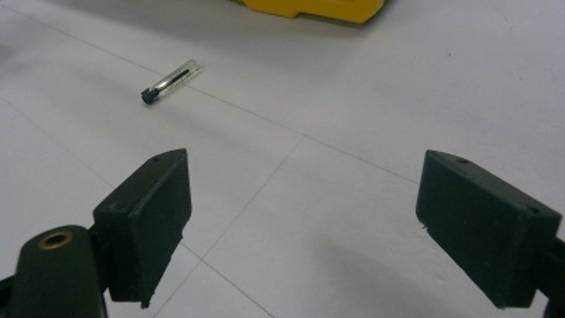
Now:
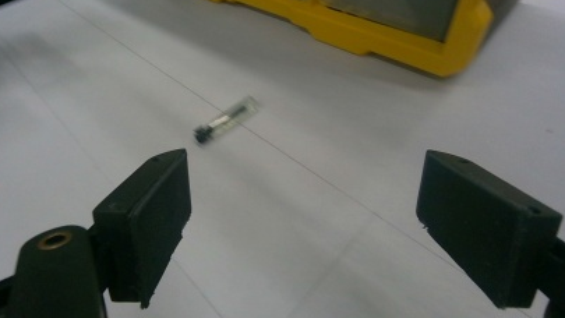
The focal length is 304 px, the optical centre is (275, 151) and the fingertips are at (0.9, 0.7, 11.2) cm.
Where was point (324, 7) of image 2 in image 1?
out of view
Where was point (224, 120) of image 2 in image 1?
[169, 83]
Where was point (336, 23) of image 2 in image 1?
out of view
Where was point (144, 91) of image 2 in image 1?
[93, 70]
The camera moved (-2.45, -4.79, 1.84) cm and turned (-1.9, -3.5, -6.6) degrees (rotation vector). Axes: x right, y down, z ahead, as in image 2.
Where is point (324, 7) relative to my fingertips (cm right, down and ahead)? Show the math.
Same point in image 1: out of view, so can't triangulate
Estimated depth ≈ 26.1 cm
Right of the camera = (x − centre x) × depth ÷ focal length = (324 − 275) × 26.1 ÷ 304 = 4.2 cm
Down from the camera = (y − centre y) × depth ÷ focal length = (7 − 151) × 26.1 ÷ 304 = -12.4 cm
From the fingertips = (right, down, depth) − fingertips = (4.2, -12.4, 26.1) − (0.9, 0.7, 11.2) = (3.3, -13.1, 14.9) cm
If I closed now, would that point be between the fingertips? no
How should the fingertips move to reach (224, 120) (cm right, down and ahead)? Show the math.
Same point in image 1: (169, 83)
Lens distortion: small
With the camera's turn undone = (169, 83) rotated by (1.9, 3.5, 6.6) degrees = (198, 63)
Shift in y = 63 − 120 = -57 px
Pixels from centre = 63 − 151 = -88 px
Depth = (focal length × move down − pixels from centre × move ahead) ÷ shift = (304 × (-4.79) − (-88) × 1.84) ÷ (-57) = (-1456.16 − (-161.92)) ÷ (-57) = -1294.24 ÷ (-57) = 22.7 cm
Right of the camera = (x − centre x) × depth ÷ focal length = (224 − 275) × 22.7 ÷ 304 = -3.8 cm
Down from the camera = (y − centre y) × depth ÷ focal length = (120 − 151) × 22.7 ÷ 304 = -2.3 cm
From the fingertips = (right, down, depth) − fingertips = (-3.8, -2.3, 22.7) − (0.9, 0.7, 11.2) = (-4.7, -3.0, 11.5) cm
If I closed now, would that point be between the fingertips? no
